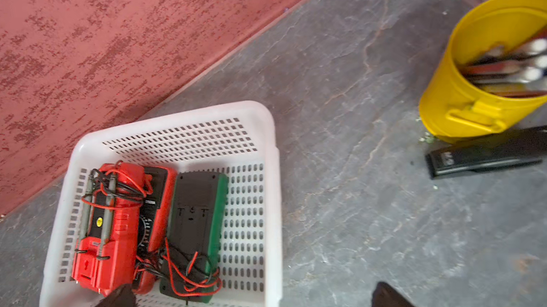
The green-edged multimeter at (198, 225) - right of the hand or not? no
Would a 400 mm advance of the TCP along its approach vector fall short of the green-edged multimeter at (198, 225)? no
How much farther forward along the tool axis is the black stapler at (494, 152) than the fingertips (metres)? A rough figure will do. The black stapler at (494, 152) is 0.16 m ahead.
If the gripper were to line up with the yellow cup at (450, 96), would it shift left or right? Pretty sure it's right.
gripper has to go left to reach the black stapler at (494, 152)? no
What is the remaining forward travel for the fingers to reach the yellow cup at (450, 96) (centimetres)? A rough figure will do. Around 17 cm forward.
